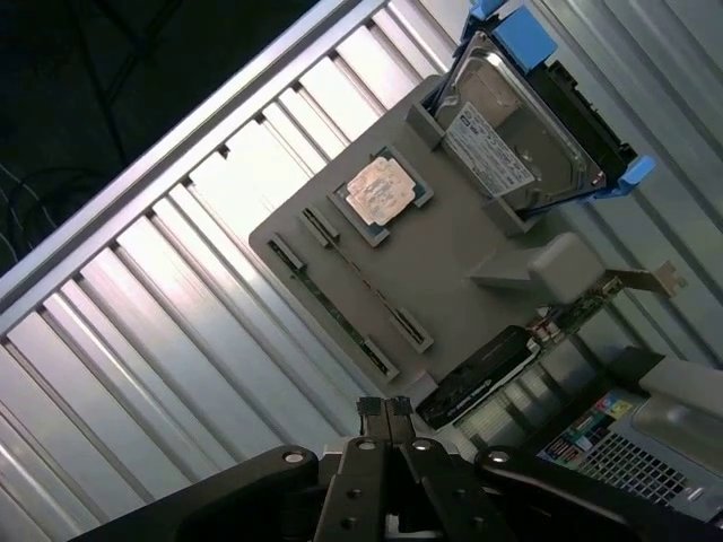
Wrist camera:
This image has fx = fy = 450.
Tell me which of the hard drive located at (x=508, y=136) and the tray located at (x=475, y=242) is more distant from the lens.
the tray

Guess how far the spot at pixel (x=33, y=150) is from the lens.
roughly 115.6 centimetres

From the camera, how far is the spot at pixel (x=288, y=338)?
roughly 36.8 centimetres

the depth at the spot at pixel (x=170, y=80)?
roughly 112.4 centimetres

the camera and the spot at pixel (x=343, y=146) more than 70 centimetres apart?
no

